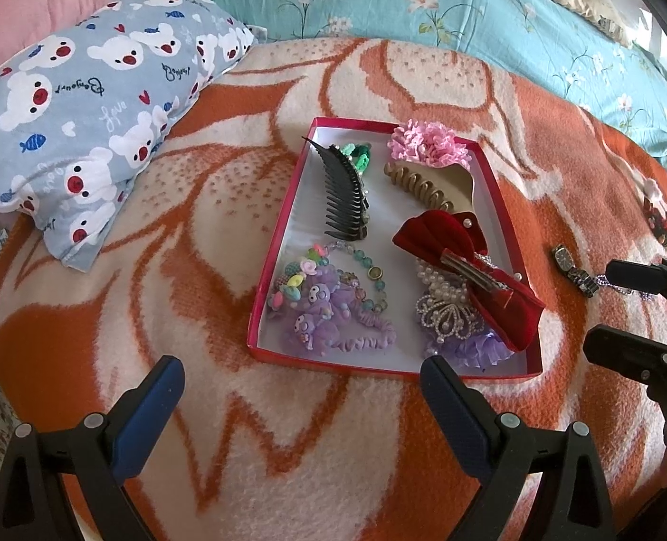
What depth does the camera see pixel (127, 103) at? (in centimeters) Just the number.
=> 23.2
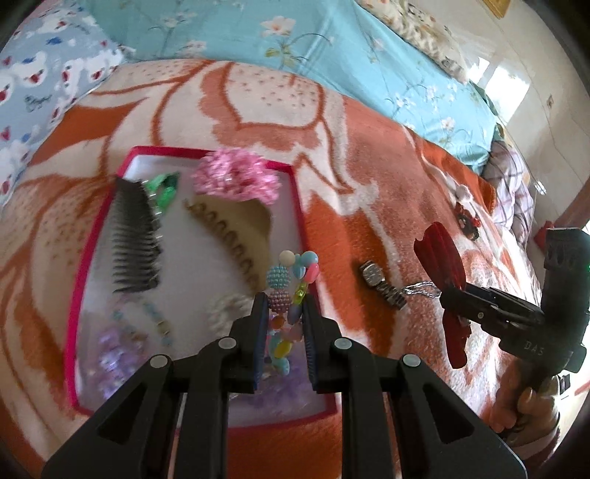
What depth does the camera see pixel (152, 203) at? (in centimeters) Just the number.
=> 19.7
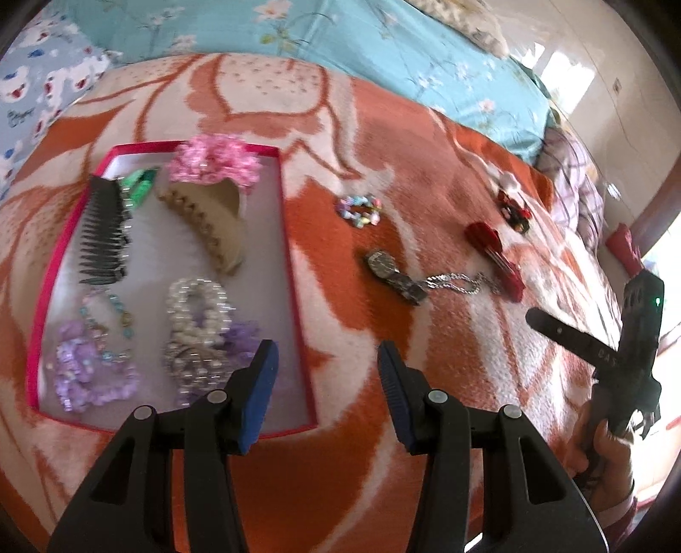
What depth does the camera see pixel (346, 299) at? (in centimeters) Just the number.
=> 24.3
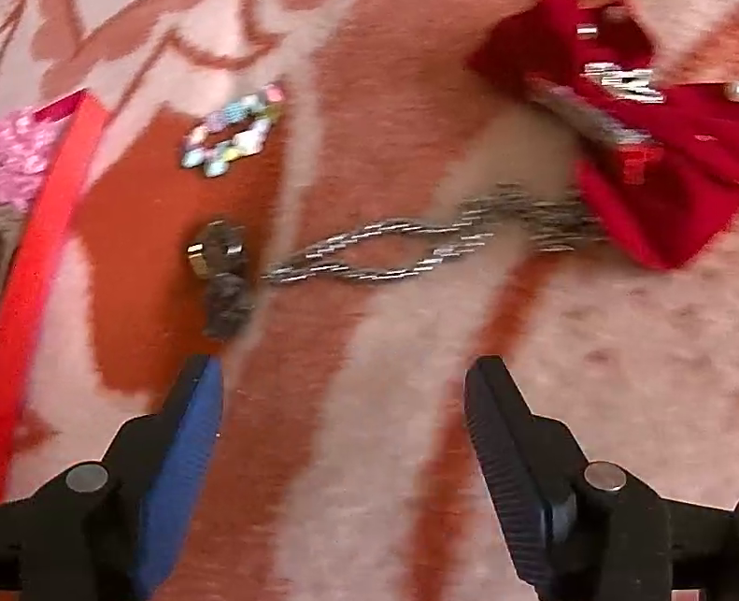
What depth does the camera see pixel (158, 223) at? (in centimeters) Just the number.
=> 30.0
